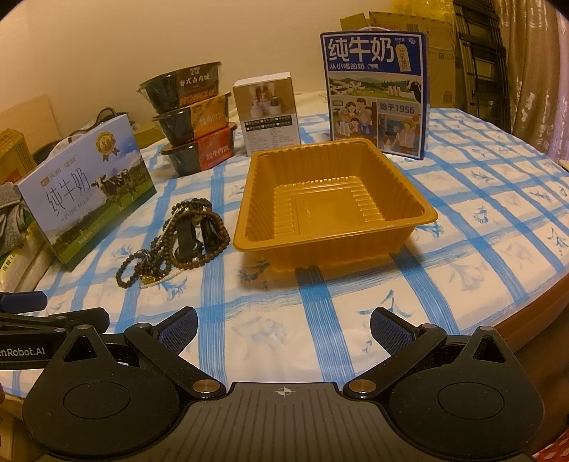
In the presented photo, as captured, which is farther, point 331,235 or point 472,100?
point 472,100

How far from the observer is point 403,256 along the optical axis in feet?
0.98

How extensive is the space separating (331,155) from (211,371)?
0.39 m

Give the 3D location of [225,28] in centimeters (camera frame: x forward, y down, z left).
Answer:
(96.7, -107.9, 28.7)

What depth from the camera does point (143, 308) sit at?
296 millimetres

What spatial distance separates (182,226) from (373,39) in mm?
511

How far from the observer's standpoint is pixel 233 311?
27.8cm

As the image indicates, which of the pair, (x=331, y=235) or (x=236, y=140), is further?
(x=236, y=140)

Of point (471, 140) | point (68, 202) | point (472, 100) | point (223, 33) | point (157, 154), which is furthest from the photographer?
point (472, 100)

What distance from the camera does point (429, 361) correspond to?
0.07 m

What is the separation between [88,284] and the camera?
0.35 metres

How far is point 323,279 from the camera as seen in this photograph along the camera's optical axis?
0.29 meters

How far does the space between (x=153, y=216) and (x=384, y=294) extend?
435 mm

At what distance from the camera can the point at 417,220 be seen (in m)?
0.25

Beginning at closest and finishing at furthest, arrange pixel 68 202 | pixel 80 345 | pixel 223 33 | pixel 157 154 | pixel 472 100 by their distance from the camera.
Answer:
pixel 80 345 < pixel 68 202 < pixel 157 154 < pixel 223 33 < pixel 472 100

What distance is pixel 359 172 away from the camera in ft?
1.50

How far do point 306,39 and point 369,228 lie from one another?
1328mm

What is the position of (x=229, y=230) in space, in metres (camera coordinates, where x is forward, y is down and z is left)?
(0.400, -0.023, 0.083)

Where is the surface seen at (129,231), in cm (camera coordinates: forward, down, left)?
(45.0, -2.8, 29.6)

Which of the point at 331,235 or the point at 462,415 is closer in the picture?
the point at 462,415

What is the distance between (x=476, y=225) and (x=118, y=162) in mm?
657

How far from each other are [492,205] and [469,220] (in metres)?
0.09

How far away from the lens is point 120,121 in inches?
17.02
